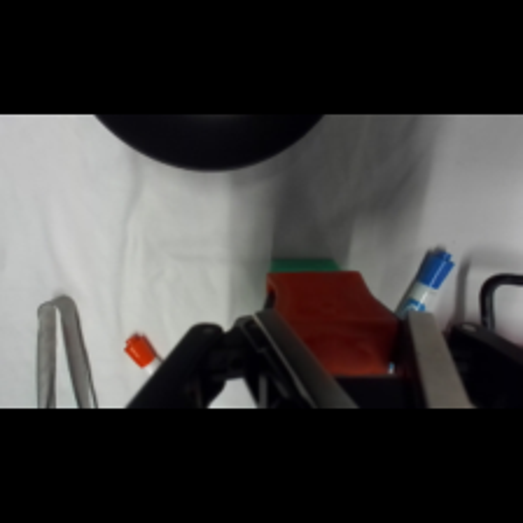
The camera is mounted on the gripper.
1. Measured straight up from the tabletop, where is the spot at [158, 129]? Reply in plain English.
It's 1.4 inches up.
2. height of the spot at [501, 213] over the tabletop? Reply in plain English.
Its height is 0.0 inches.
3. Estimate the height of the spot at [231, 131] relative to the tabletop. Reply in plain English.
Its height is 0.7 inches.
